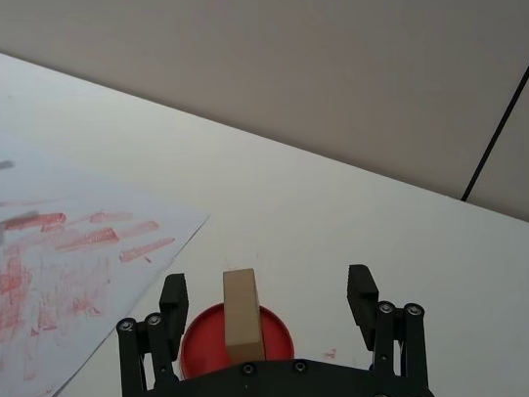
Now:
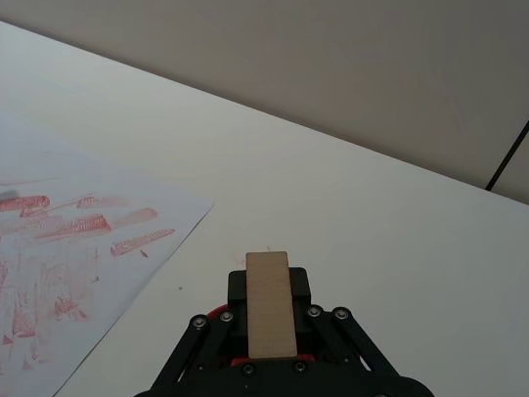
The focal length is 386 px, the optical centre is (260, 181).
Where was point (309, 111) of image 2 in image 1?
[297, 132]
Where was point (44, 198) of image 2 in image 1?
[61, 214]
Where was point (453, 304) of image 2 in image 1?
[421, 298]
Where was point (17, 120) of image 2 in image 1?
[36, 148]
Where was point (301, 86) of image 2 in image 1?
[289, 110]
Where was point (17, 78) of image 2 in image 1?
[34, 111]
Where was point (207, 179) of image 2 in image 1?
[204, 195]
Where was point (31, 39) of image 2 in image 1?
[46, 75]
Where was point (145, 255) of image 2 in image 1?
[148, 261]
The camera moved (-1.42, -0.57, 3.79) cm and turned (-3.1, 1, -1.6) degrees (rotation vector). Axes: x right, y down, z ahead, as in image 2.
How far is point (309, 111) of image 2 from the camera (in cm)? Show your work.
Same point in image 1: (297, 132)
Lens distortion: small
Without the rotation = (297, 132) rotated by (3.1, -1, 1.6) degrees = (292, 112)
Parallax in x = 292 - 309 = -17 px
Pixels from centre = 292 - 260 = 32 px
Depth = (focal length * move right - pixels from centre * move ahead) / parallax = (386 * (-1.42) - 32 * 3.79) / (-17) = (-548.12 - 121.28) / (-17) = -669.4 / (-17) = 39.4 cm
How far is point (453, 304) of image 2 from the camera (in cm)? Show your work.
Same point in image 1: (421, 298)
Lens distortion: small
Without the rotation = (421, 298) rotated by (3.1, -1, 1.6) degrees = (408, 279)
Parallax in x = 408 - 453 = -45 px
Pixels from centre = 408 - 260 = 148 px
Depth = (focal length * move right - pixels from centre * move ahead) / parallax = (386 * (-1.42) - 148 * 3.79) / (-45) = (-548.12 - 560.92) / (-45) = -1109.04 / (-45) = 24.6 cm
